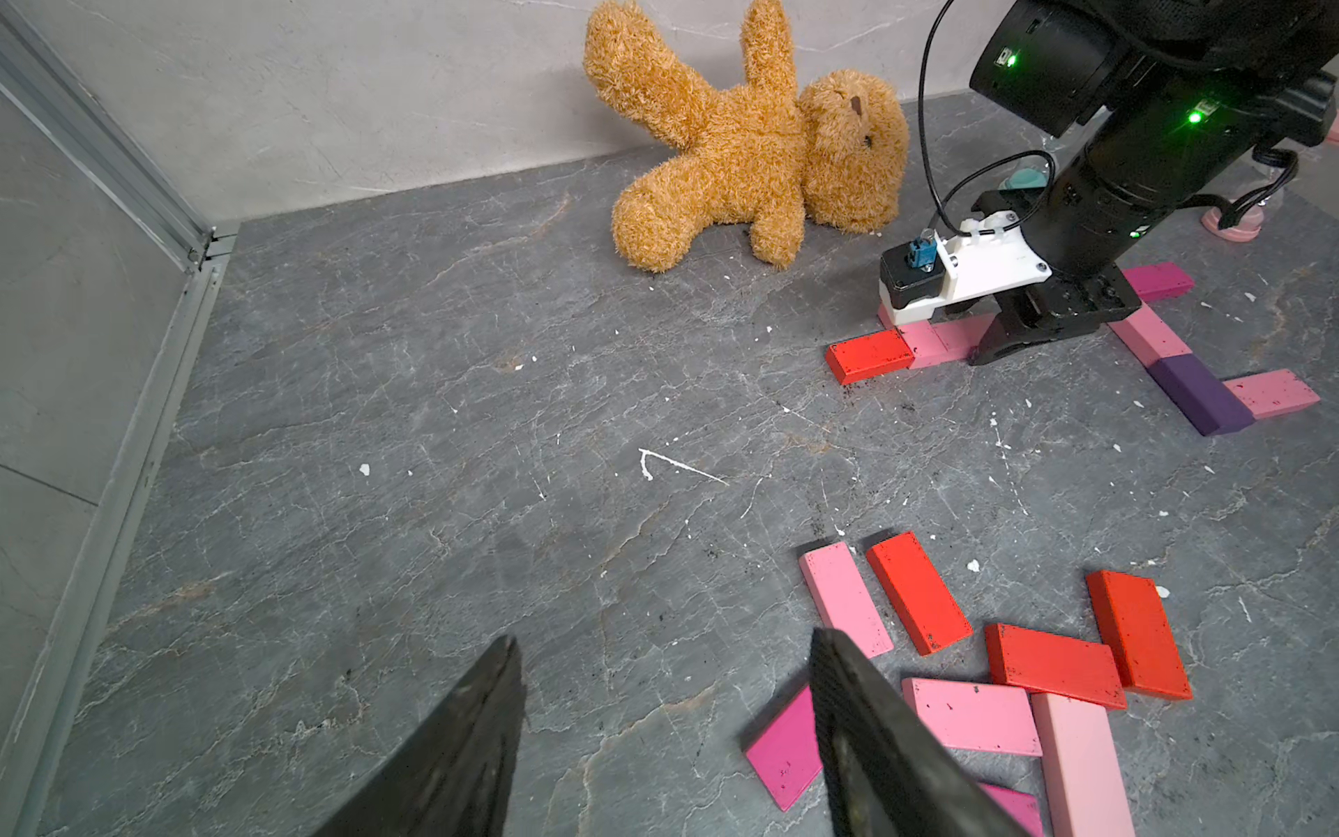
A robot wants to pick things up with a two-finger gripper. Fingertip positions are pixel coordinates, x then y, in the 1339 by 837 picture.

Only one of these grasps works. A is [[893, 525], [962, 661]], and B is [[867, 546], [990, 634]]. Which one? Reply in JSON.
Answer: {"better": "A", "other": "slips"}

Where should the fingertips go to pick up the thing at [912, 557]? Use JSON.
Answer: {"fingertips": [[871, 532], [961, 663]]}

